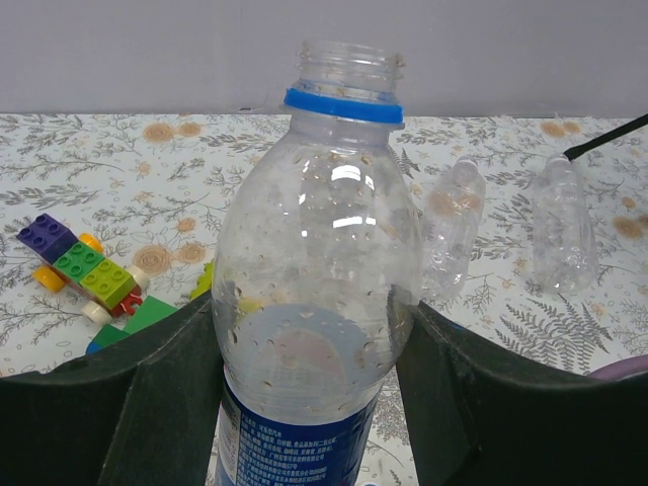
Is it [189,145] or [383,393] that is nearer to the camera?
[383,393]

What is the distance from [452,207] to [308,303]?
1.497ft

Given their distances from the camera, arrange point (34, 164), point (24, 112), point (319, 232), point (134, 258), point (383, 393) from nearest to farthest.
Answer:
point (319, 232) < point (383, 393) < point (134, 258) < point (34, 164) < point (24, 112)

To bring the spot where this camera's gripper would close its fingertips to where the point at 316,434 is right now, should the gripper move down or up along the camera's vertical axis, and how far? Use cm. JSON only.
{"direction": "down", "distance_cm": 3.6}

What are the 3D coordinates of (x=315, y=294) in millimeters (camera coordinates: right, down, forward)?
(0, 12, 100)

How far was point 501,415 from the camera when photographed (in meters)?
0.06

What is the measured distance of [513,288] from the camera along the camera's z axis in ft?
1.50

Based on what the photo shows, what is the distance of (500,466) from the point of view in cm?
6.5

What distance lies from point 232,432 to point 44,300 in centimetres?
34.9

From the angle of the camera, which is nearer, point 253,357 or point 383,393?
point 253,357

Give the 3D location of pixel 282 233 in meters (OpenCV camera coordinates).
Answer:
(-0.008, -0.003, 0.100)

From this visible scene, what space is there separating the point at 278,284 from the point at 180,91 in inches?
20.51

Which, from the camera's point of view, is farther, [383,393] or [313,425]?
[383,393]

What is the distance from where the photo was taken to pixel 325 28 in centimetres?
50.4

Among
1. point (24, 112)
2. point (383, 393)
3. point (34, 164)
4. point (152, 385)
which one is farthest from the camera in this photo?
point (24, 112)

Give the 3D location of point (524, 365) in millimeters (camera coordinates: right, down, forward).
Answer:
(41, 23, 78)

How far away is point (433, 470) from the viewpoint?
0.311 ft

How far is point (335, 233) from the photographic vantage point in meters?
0.10

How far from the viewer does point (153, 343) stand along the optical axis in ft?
0.29

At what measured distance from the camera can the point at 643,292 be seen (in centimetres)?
47.6

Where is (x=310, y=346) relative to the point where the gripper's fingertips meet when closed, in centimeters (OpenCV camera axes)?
(0.0, 0.8, -4.6)

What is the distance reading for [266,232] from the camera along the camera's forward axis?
0.10 metres

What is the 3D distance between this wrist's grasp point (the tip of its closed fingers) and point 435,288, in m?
0.32

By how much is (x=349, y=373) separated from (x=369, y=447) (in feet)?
0.90

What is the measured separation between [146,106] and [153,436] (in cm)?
56.2

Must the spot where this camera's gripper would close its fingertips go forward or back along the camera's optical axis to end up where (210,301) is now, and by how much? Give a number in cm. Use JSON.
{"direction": "back", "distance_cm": 2.7}

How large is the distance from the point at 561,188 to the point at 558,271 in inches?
5.09
